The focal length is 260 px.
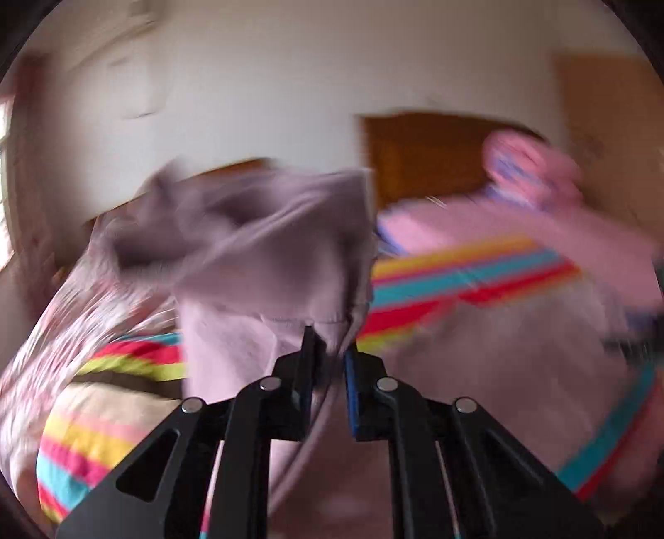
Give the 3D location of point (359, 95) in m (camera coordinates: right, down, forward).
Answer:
(0.179, -1.105, 1.308)

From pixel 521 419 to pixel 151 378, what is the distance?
0.49 m

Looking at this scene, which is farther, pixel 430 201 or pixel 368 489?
pixel 430 201

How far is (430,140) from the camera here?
53.53 inches

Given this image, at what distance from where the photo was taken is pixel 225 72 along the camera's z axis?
112.4 centimetres

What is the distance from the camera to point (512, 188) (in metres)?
1.26

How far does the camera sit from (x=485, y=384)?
0.24 m

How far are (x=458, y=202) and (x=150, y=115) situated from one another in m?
2.06

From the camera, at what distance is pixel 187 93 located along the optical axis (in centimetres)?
113.5

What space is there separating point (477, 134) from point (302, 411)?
195.1cm

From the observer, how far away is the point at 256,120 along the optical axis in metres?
1.30

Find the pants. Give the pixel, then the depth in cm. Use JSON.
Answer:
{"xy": [498, 353], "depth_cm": 27.3}

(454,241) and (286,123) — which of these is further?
(286,123)

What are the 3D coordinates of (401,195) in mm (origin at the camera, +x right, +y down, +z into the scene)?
(425, -464, 1446)

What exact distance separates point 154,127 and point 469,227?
6.315 ft

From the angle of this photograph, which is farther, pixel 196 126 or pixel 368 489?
pixel 196 126

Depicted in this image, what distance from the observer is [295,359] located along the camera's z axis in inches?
3.55

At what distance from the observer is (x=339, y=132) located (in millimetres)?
1401
